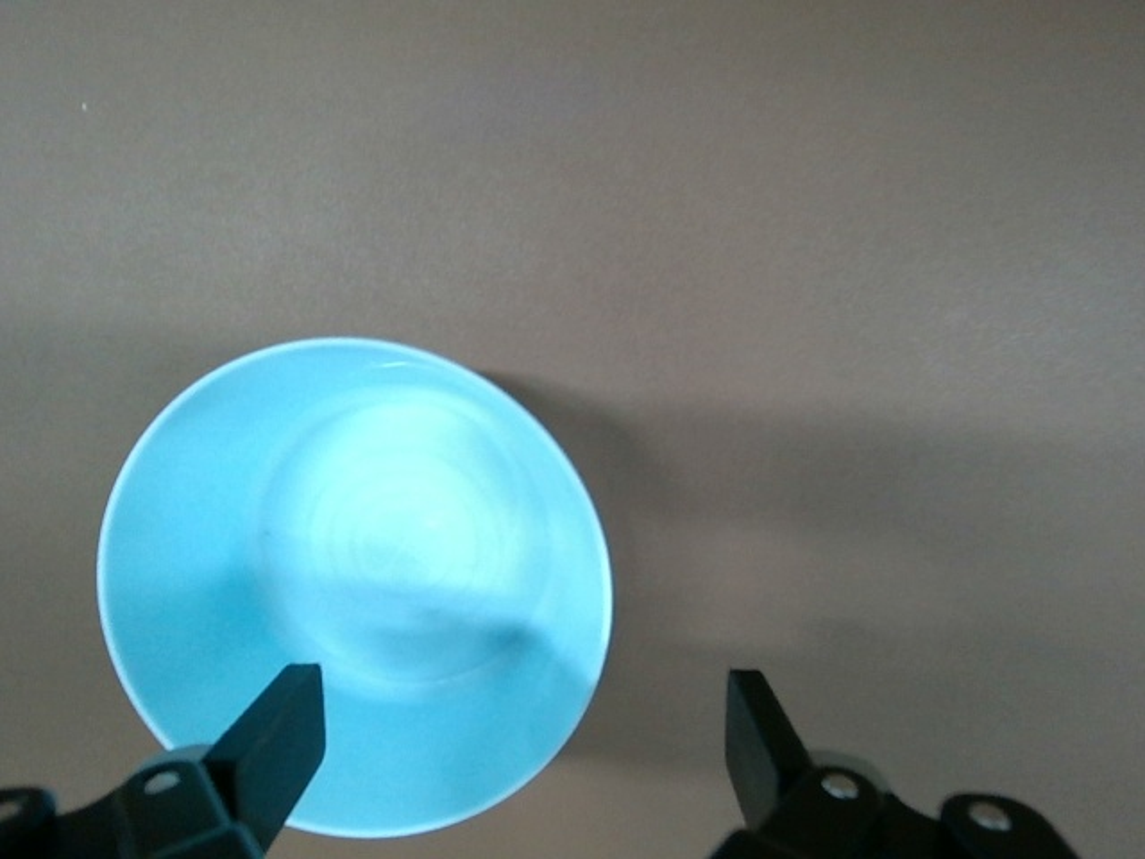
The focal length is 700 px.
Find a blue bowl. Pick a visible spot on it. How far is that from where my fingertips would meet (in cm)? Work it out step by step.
Where the fingertips would meet: at (531, 684), depth ≈ 16.4 cm
Blue bowl: at (347, 505), depth ≈ 19.4 cm
Ahead = object depth - fingertip depth = 19.4 - 16.4 = 3.0 cm
Right of the fingertips ≈ -5.3 cm
Down from the fingertips ≈ -3.9 cm
Distance = √(ahead² + right² + down²) = √(3.0² + (-5.3)² + (-3.9)²) = 7.2 cm
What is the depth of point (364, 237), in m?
0.189
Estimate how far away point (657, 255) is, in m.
0.188
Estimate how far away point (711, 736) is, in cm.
20.5
